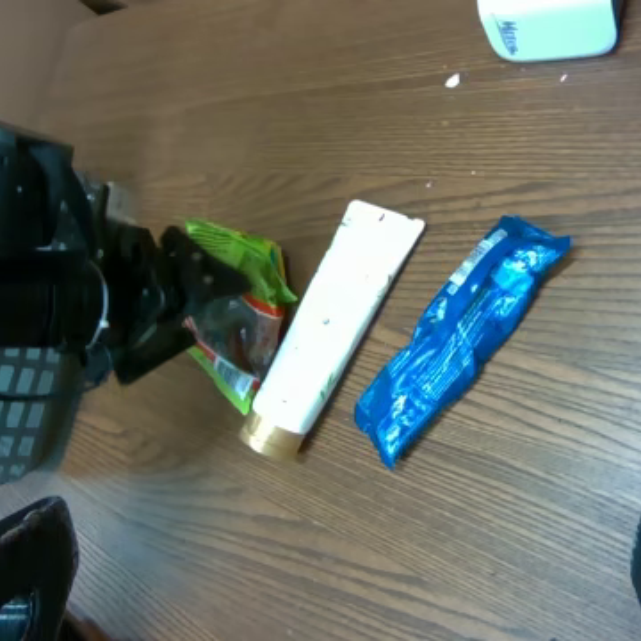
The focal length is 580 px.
Q: In which direction, rightward or leftward from the camera, would a sideways sweep of the gold cap seen at 267,437 bring it into contact with the white tube seen at 378,234?
A: Rightward.
Q: Turn the photo upside down with a half-turn. Is the white tube seen at 378,234 then to the right or left of the green packet seen at 235,328?
A: Left.
